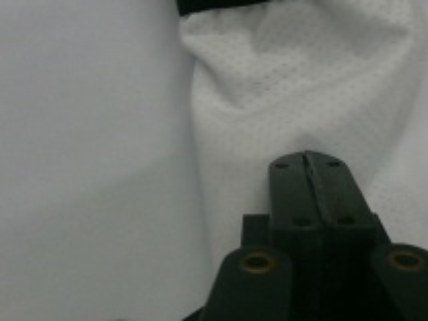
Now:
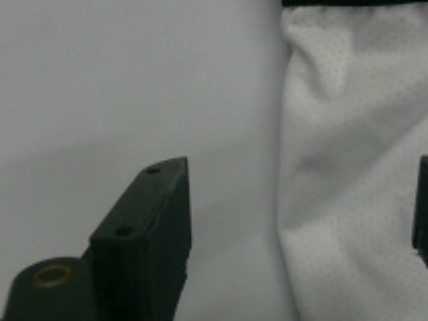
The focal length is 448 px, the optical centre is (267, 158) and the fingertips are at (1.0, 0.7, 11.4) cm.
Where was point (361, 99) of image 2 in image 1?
[274, 101]
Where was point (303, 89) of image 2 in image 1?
[211, 99]
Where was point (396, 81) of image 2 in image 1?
[307, 76]
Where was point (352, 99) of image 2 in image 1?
[265, 103]
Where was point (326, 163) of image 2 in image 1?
[249, 175]
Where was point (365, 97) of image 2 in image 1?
[278, 98]
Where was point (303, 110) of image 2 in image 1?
[215, 121]
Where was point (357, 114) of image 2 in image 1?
[272, 117]
